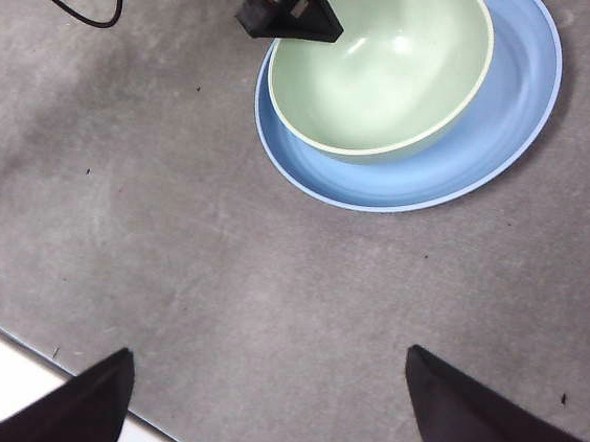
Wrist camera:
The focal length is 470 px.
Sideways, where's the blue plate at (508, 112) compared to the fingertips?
Around 15.5 centimeters to the right.
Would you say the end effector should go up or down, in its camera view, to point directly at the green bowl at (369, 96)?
Up, as the camera sees it.
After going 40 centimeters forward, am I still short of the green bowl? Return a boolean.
false
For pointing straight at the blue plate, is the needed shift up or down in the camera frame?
Nudge it up.
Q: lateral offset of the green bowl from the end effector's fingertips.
7.3 centimeters to the right, more or less.
